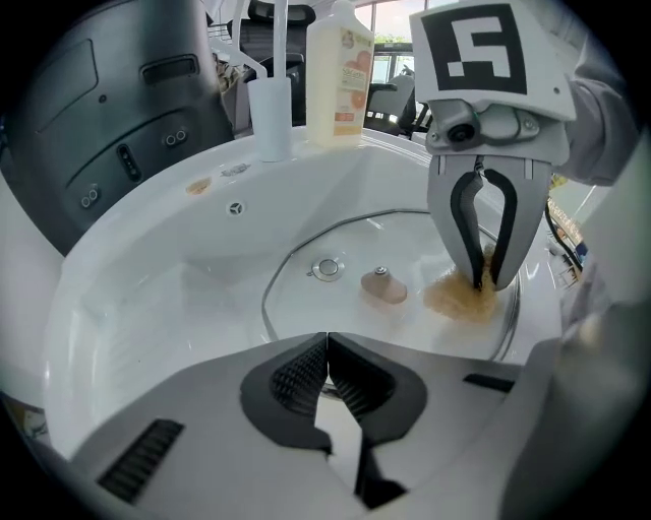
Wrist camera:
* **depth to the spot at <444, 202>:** 101 millimeters
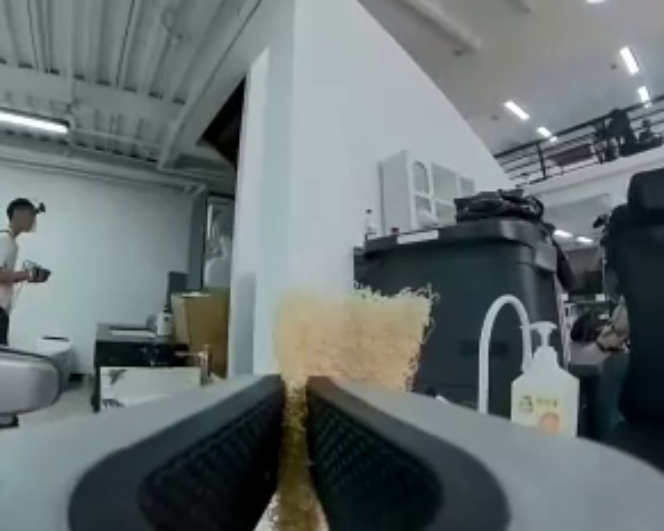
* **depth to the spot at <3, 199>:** 2741 millimeters
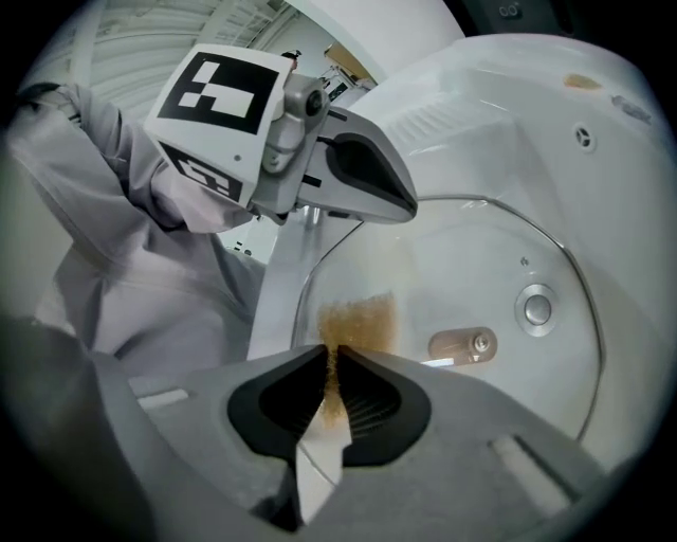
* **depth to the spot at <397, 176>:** 117 millimeters
